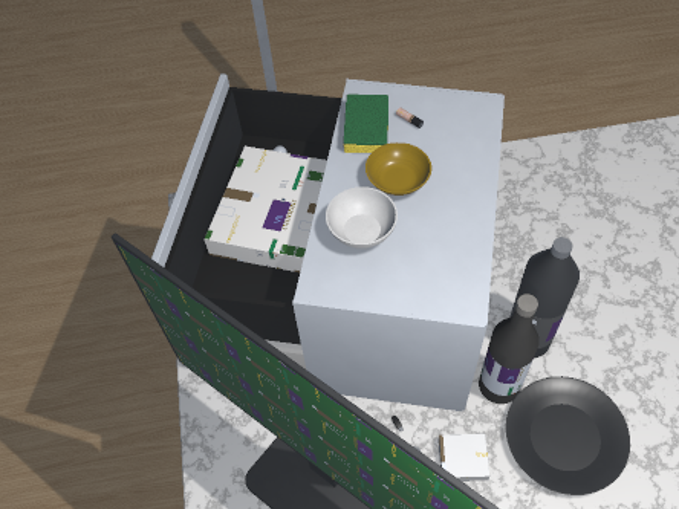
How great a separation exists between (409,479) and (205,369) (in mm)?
437

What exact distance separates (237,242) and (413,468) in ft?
1.901

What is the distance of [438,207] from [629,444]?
1.742ft

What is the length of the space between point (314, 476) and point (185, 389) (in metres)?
0.295

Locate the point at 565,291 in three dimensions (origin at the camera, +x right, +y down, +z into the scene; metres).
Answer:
(0.360, 0.058, 1.136)

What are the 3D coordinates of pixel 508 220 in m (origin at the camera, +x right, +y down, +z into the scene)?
(0.356, -0.071, 1.509)

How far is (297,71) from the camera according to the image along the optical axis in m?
2.854

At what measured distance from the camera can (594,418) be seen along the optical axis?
49.40 inches

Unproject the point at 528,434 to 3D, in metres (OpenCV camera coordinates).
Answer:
(0.331, 0.317, 1.244)

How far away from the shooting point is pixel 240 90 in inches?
53.17

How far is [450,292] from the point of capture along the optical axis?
3.435ft

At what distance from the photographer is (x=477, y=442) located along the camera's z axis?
48.07 inches

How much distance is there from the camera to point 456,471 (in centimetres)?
119.5

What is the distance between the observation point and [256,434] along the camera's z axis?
4.188ft

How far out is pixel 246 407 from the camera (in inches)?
45.41

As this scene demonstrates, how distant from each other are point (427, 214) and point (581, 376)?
0.458 metres

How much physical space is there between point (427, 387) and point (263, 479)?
1.046 feet

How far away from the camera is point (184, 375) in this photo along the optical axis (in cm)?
134.8
